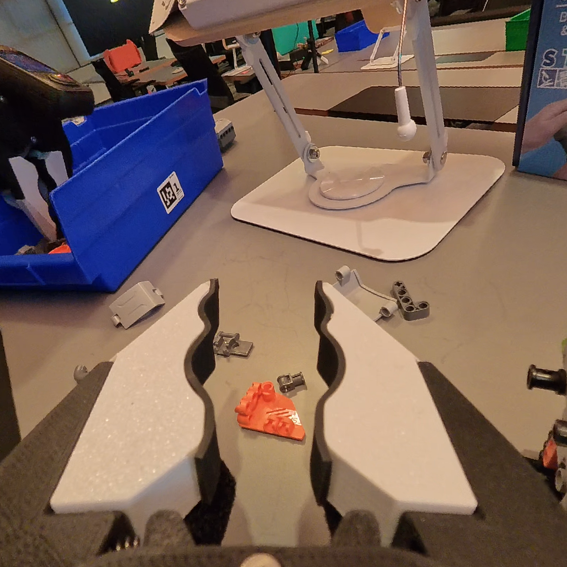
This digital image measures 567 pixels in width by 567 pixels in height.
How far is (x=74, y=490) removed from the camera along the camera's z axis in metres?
0.059

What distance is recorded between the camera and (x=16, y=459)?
0.206 ft

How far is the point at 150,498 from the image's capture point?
0.194 ft

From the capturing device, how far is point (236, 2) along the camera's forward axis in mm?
279

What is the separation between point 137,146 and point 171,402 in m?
0.345

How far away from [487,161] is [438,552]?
14.57 inches

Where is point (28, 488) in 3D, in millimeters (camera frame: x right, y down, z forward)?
(-44, 35, 58)

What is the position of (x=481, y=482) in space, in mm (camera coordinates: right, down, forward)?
(35, 35, 64)

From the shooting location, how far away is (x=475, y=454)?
0.228 feet

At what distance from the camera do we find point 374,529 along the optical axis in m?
0.055

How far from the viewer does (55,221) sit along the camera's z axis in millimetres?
433

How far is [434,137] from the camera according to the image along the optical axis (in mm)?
318

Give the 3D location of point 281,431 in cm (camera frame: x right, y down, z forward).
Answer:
(-0.2, 8.0, 19.1)

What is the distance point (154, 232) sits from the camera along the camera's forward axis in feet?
1.305
